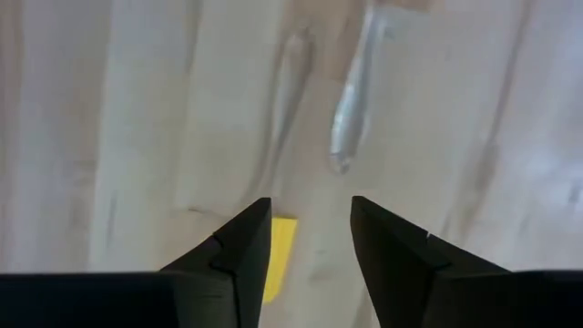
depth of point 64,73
About 16.3 cm
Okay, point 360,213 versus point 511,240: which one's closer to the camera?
Point 360,213
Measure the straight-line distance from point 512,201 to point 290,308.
About 16.3 cm
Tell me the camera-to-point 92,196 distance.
About 17.6 cm
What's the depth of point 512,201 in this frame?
About 19.5 cm
